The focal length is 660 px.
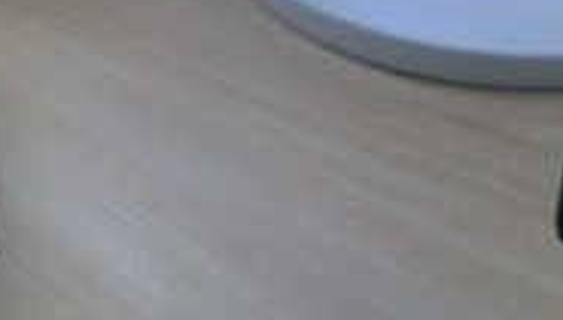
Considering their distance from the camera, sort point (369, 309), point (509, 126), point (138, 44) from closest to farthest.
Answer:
1. point (369, 309)
2. point (509, 126)
3. point (138, 44)

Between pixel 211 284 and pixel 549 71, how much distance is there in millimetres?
99

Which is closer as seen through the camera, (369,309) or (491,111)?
(369,309)

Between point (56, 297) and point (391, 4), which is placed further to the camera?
point (391, 4)

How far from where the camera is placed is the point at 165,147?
0.179 m

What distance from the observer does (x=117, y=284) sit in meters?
0.159

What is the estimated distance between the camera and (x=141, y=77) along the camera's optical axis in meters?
0.193

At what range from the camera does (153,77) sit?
193 mm

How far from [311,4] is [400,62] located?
0.097 feet

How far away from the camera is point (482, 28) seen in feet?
0.580

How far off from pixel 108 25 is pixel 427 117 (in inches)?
4.04

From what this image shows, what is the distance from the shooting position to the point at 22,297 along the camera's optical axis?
15.9cm

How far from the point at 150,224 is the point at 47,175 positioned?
35mm

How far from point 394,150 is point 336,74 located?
0.029 metres

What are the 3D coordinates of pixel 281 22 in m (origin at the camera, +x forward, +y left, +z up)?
(0.199, 0.000, 0.042)

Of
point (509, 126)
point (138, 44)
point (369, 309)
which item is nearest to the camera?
point (369, 309)

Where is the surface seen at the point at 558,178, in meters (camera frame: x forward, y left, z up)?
(0.165, -0.065, -0.004)

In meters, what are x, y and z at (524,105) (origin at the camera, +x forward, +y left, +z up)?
(0.177, -0.062, 0.015)

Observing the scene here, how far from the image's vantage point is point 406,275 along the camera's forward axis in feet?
0.509

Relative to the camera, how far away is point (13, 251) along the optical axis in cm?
16.6

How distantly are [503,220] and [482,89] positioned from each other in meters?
0.038

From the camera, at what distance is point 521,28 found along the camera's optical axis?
0.576 ft

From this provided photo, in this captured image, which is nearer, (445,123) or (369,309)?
(369,309)
